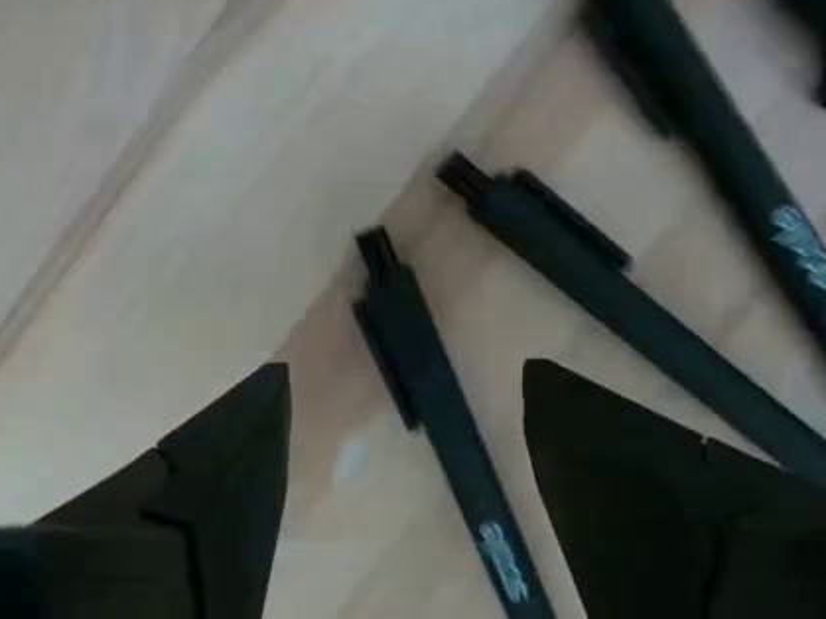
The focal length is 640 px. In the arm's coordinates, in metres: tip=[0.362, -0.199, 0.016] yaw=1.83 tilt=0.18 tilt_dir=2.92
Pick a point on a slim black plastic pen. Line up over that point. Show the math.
Slim black plastic pen: at (440, 403)
Spot straight below the gripper: (388, 355)
Gap right in the picture ≈ 0.010 m
Gap up in the picture ≈ -0.010 m
Picture right, in the arm's axes = (cos(yaw), sin(yaw)) = (cos(1.83), sin(1.83)) = (-0.256, 0.967)
Picture up, in the arm's axes = (-sin(yaw), cos(yaw)) = (-0.967, -0.256)
Move = gap right × picture right + gap up × picture up = 0.010 × (-0.256, 0.967) + (-0.010) × (-0.967, -0.256) = (0.007, 0.012) m
Target = tip + move = (0.362, -0.199) + (0.007, 0.012) = (0.369, -0.187) m
Length of the move = √(0.007² + 0.012²) = 0.014 m
Lined up already (within 0.02 m)? 0.014 < 0.02, so yes
